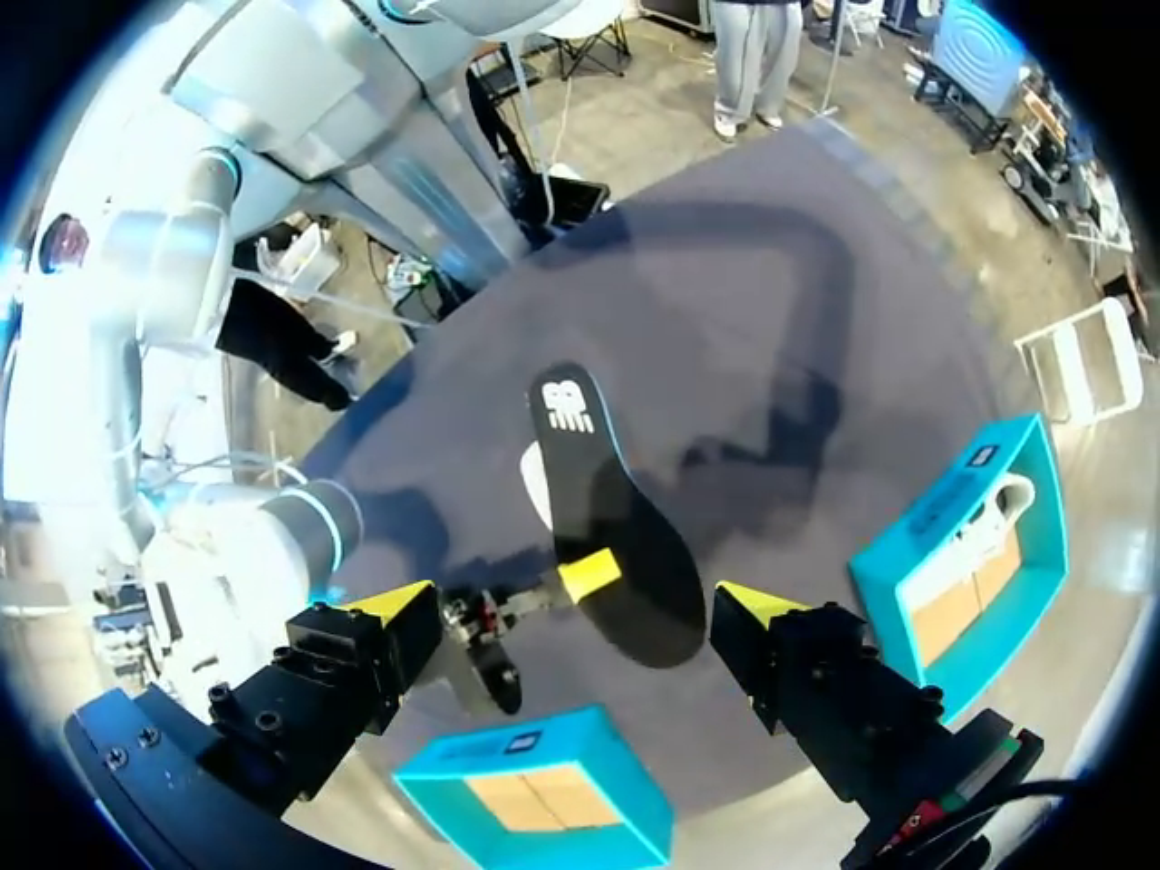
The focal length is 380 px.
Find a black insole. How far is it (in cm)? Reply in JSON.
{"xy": [649, 615], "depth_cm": 25.1}
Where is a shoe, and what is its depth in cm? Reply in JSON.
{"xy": [727, 131], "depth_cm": 125.1}
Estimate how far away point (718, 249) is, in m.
0.49
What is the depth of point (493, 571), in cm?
53.5
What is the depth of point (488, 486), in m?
0.55
